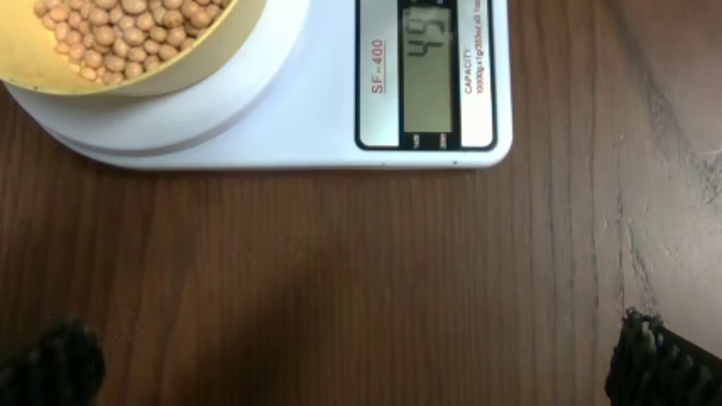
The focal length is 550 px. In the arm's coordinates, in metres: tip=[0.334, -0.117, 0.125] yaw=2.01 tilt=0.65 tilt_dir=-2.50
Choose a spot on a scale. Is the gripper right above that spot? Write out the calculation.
Scale: at (361, 83)
Where the gripper would land: (404, 302)
Gap right in the picture ≈ -0.015 m
Gap up in the picture ≈ 0.084 m
Picture right, in the arm's axes = (cos(yaw), sin(yaw)) = (cos(2.01), sin(2.01)) = (-0.425, 0.905)
Picture up, in the arm's axes = (-sin(yaw), cos(yaw)) = (-0.905, -0.425)
Move = gap right · picture right + gap up · picture up = -0.015 · (-0.425, 0.905) + 0.084 · (-0.905, -0.425) = (-0.070, -0.049) m
New position = tip + move = (0.334, -0.117) + (-0.070, -0.049) = (0.264, -0.166) m
Distance to move = √((-0.070)² + (-0.049)²) = 0.085 m
Lined up (within 0.02 m)? 0.085 ≥ 0.02, so no
